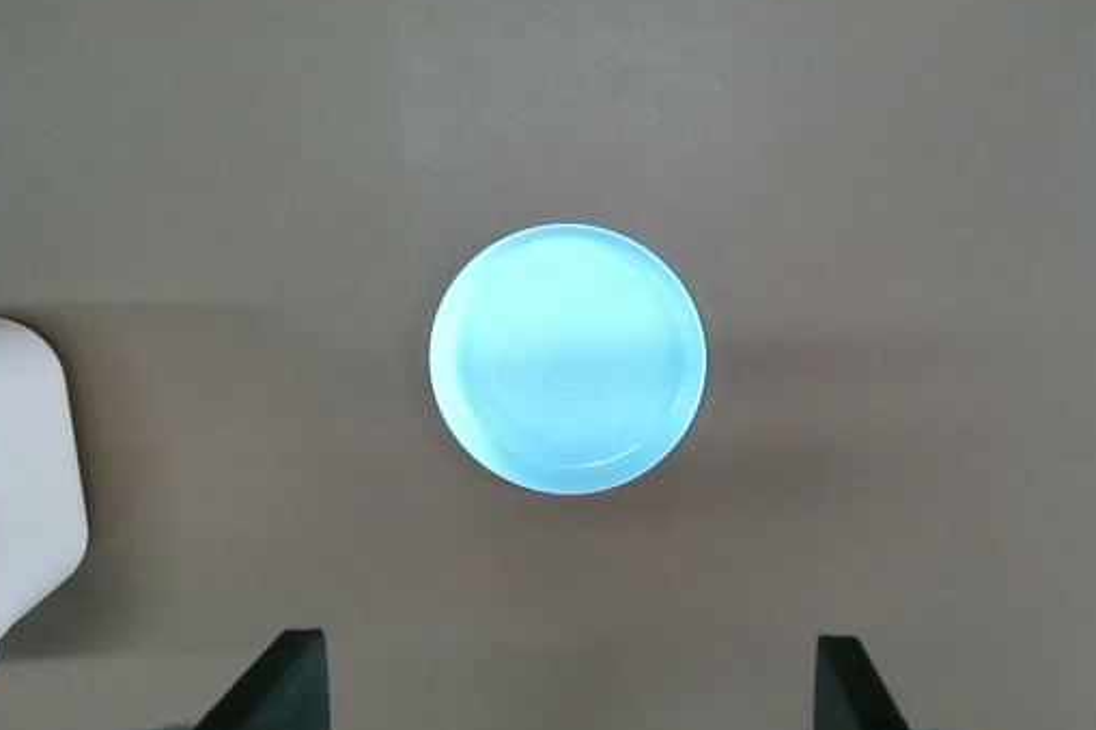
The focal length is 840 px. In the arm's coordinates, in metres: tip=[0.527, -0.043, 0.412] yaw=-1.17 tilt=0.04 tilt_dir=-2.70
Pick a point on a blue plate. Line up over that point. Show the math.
Blue plate: at (567, 356)
Going straight down, the gripper lands at: (611, 345)
Error right in the image ≈ -0.030 m
Error up in the image ≈ -0.007 m
Image right, in the arm's axes = (cos(yaw), sin(yaw)) = (cos(-1.17), sin(-1.17)) = (0.390, -0.921)
Image up, in the arm's axes = (-sin(yaw), cos(yaw)) = (0.921, 0.390)
Move = error right · image right + error up · image up = -0.030 · (0.390, -0.921) + (-0.007) · (0.921, 0.390) = (-0.018, 0.025) m
Goal = tip + move = (0.527, -0.043) + (-0.018, 0.025) = (0.509, -0.018) m
Distance to move = √((-0.018)² + 0.025²) = 0.031 m
Lined up before the move (within 0.02 m)? 0.031 ≥ 0.02, so no
